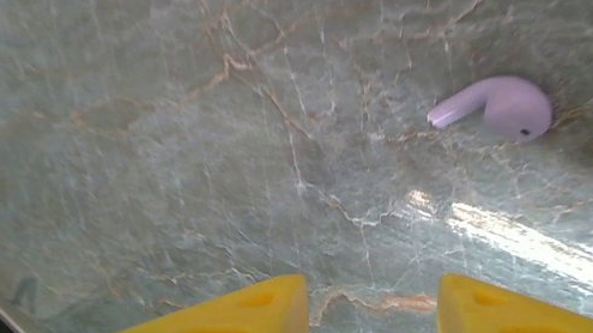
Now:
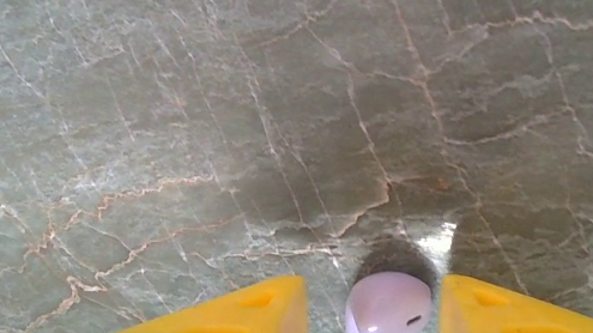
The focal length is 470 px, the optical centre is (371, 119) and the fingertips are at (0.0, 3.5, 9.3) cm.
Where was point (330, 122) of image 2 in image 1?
out of view
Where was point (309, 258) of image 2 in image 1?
[425, 42]
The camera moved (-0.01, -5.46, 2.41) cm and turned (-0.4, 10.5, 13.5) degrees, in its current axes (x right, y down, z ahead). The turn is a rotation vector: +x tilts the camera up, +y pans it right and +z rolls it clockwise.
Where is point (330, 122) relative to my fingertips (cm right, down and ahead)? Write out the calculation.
Match in image 1: out of view, so can't triangulate
Depth by eye ≈ 9.4 cm
Right of the camera = (x - centre x) · depth / focal length = (330 - 371) · 9.4 / 470 = -0.8 cm
Down from the camera = (y - centre y) · depth / focal length = (122 - 119) · 9.4 / 470 = 0.1 cm
Offset = (right, down, depth) - fingertips = (-0.8, 0.1, 9.4) - (0.0, 3.5, 9.3) = (-0.8, -3.4, 0.1) cm
Would the fingertips close on that exact spot? no
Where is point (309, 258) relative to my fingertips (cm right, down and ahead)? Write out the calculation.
Match in image 1: (425, 42)
Lens distortion: small
With the camera's turn undone = (425, 42) rotated by (0.4, -10.5, -13.5) degrees = (320, 38)
Parallax in y = 38 - 258 = -220 px
Pixels from centre = 38 - 119 = -81 px
Depth = (focal length · move down - pixels from centre · move ahead) / parallax = (470 · (-5.46) - (-81) · 2.41) / (-220) = (-2566.2 - (-195.21)) / (-220) = -2370.99 / (-220) = 10.8 cm
Right of the camera = (x - centre x) · depth / focal length = (309 - 371) · 10.8 / 470 = -1.4 cm
Down from the camera = (y - centre y) · depth / focal length = (258 - 119) · 10.8 / 470 = 3.2 cm
Offset = (right, down, depth) - fingertips = (-1.4, 3.2, 10.8) - (0.0, 3.5, 9.3) = (-1.4, -0.3, 1.5) cm
Would the fingertips close on that exact spot? maybe
